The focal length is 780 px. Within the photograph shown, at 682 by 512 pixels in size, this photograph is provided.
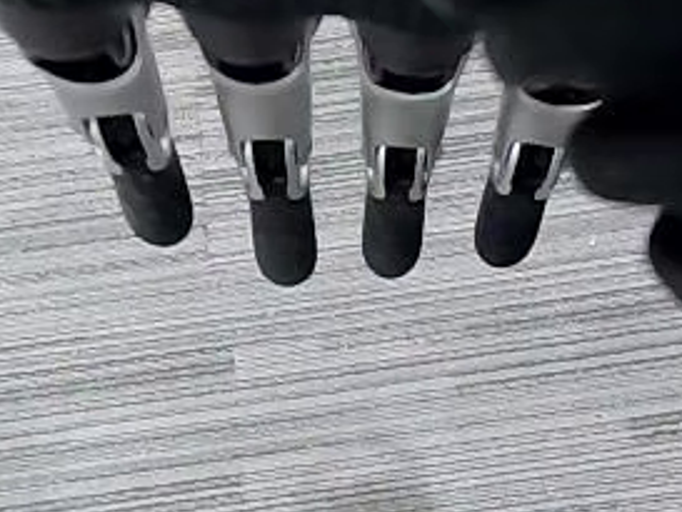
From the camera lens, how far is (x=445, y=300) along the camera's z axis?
0.609 meters

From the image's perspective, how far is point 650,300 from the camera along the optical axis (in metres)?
0.590

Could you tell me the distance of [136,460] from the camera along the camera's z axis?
0.569m

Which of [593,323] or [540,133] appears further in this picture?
[593,323]

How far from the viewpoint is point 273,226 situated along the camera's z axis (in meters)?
0.185

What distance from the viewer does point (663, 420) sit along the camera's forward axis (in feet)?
1.783

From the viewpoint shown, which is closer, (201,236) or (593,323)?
(593,323)

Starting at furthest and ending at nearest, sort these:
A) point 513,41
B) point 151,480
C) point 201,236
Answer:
point 201,236, point 151,480, point 513,41

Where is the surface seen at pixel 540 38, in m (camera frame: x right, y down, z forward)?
(0.016, -0.017, 0.067)

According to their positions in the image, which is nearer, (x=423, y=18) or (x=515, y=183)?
(x=423, y=18)

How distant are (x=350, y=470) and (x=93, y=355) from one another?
8.76 inches

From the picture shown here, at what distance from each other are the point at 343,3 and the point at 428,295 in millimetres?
538

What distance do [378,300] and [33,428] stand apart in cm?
27.7

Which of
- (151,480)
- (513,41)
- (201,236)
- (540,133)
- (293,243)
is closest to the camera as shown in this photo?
(513,41)

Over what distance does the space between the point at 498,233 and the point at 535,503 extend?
15.56 inches

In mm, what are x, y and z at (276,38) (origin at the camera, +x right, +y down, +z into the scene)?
(-9, -30, 121)

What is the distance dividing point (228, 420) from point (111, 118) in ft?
1.534

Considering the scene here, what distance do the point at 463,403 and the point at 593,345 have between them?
0.108 metres

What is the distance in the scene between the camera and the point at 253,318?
62.2 centimetres

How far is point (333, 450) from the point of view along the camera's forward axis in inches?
21.96

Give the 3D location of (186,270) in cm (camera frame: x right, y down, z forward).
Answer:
(-12.5, 1.4, 65.0)

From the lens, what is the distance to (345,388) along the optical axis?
582 mm

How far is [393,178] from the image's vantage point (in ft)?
0.575
